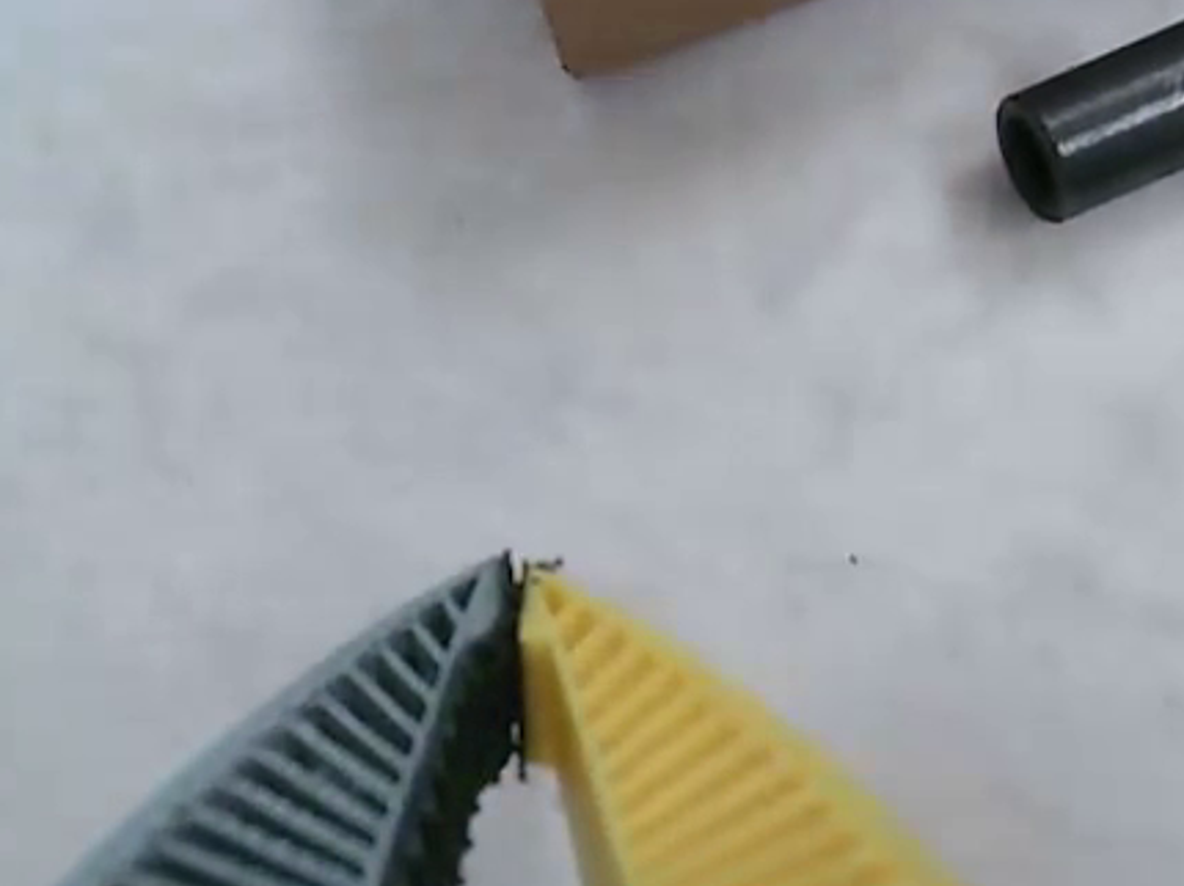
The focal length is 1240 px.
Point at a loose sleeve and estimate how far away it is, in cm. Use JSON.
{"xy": [1155, 103], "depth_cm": 15.6}
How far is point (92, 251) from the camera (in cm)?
19.2
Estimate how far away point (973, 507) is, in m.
0.159
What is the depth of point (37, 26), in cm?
20.7
